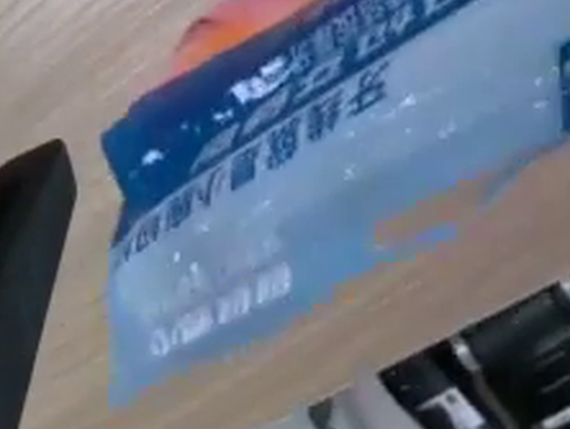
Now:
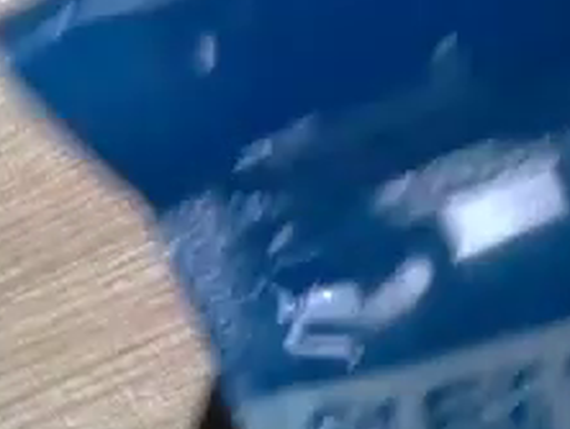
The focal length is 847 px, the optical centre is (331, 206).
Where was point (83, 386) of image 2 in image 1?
hidden
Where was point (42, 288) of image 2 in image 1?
[118, 70]
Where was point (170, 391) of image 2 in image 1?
hidden
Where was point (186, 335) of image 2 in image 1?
hidden
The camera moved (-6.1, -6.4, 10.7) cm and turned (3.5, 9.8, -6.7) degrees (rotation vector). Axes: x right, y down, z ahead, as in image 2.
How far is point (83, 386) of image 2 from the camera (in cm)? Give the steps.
Same point in image 1: hidden, so can't triangulate
Estimated depth ≈ 20.4 cm
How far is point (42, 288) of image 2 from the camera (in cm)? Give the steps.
Same point in image 1: (118, 70)
Lens distortion: small
Without the rotation = (118, 70) rotated by (-3.5, -9.8, 6.7) degrees = (-26, 82)
Disparity in y = 82 − 288 = -206 px
Pixels from centre = 82 − 206 = -124 px
Depth = (focal length × move down − pixels from centre × move ahead) / disparity = (847 × (-6.4) − (-124) × 10.7) / (-206) = (-5420.8 − (-1326.8)) / (-206) = -4094 / (-206) = 19.9 cm
